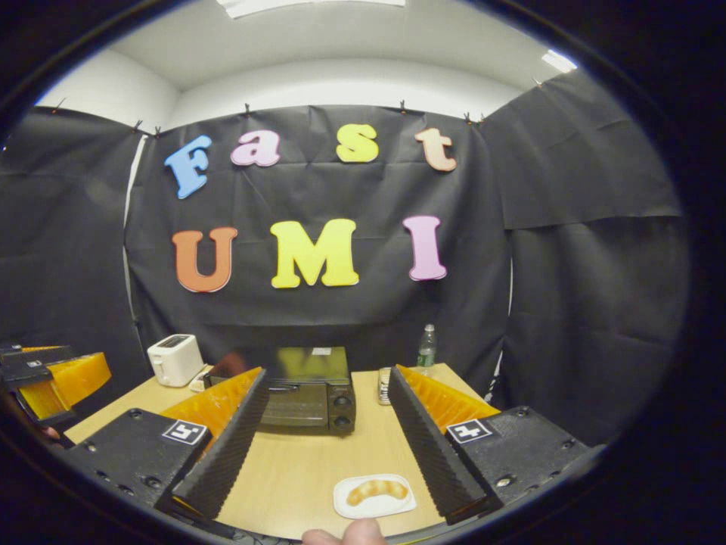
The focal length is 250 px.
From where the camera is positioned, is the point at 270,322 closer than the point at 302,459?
No

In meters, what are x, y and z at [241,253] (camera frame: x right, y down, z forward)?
(-0.485, -0.092, 0.887)

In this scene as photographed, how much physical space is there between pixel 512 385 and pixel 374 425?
0.829 m

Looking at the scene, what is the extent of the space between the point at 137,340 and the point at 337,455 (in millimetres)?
1039

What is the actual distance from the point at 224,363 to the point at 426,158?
4.067ft

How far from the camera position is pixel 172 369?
1.707ft

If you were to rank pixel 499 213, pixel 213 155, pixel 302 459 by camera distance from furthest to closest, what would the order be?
pixel 499 213 → pixel 213 155 → pixel 302 459

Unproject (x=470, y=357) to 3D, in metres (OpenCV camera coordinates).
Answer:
(0.544, 0.459, 1.040)

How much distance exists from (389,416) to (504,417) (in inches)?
24.70

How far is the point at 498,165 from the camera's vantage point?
1024 mm

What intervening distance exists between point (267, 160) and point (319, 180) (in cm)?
26.6

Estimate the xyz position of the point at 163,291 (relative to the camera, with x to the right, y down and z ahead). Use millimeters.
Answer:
(-829, 88, 763)

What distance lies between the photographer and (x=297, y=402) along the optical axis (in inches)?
17.25

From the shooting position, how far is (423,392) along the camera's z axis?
11.2 centimetres

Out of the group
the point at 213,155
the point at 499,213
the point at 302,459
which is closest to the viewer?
the point at 302,459

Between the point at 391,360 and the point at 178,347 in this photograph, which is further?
the point at 391,360

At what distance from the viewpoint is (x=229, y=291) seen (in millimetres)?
872

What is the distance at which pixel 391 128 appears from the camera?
1031 mm

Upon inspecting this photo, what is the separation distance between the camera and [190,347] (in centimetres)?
64.4

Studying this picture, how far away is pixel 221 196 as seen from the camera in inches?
34.30

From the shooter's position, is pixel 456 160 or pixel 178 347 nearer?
pixel 178 347

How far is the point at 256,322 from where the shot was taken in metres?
0.885

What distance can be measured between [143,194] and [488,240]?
5.373 ft
